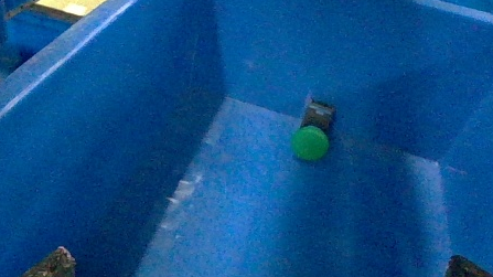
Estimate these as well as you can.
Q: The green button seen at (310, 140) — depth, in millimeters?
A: It's about 452 millimeters away.
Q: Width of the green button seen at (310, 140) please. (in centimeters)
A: It's about 3.8 centimeters across.
